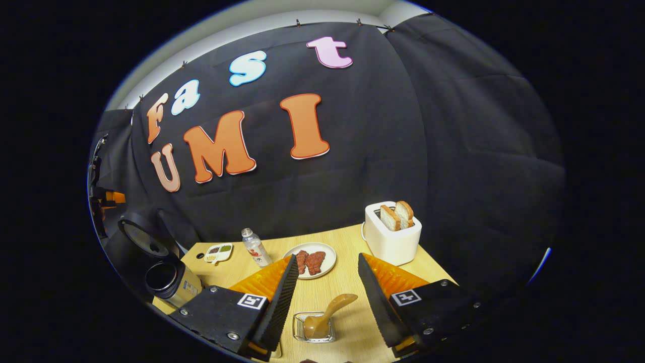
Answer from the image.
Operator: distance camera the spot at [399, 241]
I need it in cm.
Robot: 37.1 cm
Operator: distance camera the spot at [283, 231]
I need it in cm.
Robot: 77.5 cm
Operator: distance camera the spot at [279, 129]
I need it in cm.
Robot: 63.3 cm
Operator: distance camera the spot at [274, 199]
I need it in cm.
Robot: 72.1 cm
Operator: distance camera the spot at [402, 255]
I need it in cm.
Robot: 39.0 cm
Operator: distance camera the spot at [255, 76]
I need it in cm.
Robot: 53.7 cm
